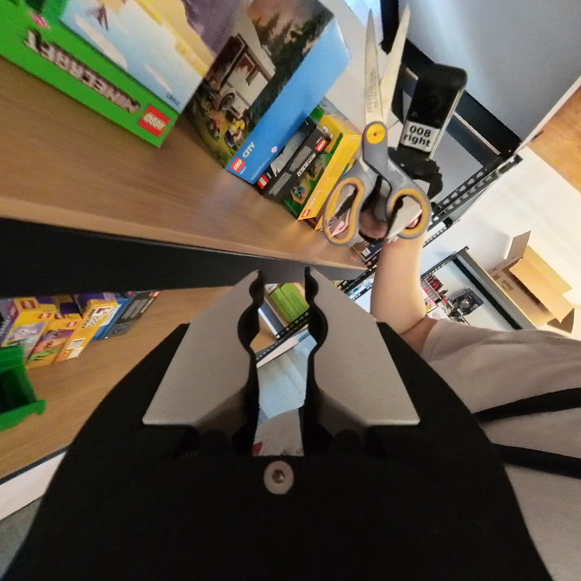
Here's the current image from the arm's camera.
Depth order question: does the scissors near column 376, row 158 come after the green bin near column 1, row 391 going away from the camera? No.
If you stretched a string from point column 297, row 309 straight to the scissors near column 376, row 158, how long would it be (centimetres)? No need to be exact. 120 cm.
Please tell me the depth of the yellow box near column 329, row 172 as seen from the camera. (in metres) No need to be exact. 0.50 m.
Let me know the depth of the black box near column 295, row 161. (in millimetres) 445 mm.
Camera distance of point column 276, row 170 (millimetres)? 449 mm.
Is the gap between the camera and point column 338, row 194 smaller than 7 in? No.
